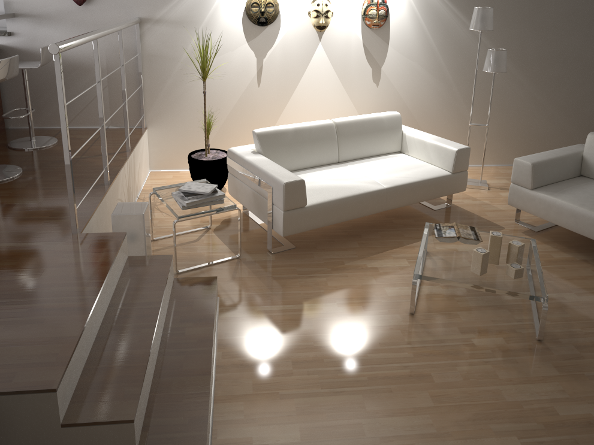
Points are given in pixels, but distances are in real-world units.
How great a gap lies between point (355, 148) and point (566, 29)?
105 inches

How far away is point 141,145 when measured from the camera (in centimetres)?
476

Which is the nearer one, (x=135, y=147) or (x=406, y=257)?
(x=406, y=257)

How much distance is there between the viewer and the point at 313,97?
5080 mm

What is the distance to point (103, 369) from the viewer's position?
7.30 ft

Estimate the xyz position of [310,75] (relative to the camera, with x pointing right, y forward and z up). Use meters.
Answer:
(0.13, 4.98, 1.43)

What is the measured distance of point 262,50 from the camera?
4828 millimetres

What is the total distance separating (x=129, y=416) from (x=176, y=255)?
150 centimetres

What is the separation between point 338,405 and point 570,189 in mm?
2543

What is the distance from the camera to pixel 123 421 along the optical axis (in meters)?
2.00

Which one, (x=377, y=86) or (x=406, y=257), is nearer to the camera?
(x=406, y=257)

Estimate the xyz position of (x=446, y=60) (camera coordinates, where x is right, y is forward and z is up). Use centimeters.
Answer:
(150, 507, 161)

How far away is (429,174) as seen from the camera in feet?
13.7

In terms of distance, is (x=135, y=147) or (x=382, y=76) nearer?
(x=135, y=147)

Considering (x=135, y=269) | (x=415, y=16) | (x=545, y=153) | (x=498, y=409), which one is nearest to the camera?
(x=498, y=409)

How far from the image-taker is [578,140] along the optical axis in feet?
18.4

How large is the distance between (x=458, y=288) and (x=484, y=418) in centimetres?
105

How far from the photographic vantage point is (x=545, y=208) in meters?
3.88

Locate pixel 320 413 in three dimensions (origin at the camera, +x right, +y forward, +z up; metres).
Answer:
(0.10, 2.47, -0.82)

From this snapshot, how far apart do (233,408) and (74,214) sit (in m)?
1.35

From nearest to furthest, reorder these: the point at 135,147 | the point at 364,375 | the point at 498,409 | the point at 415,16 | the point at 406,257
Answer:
the point at 498,409 → the point at 364,375 → the point at 406,257 → the point at 135,147 → the point at 415,16

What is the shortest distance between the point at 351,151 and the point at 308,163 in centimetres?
43

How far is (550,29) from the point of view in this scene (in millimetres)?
5047
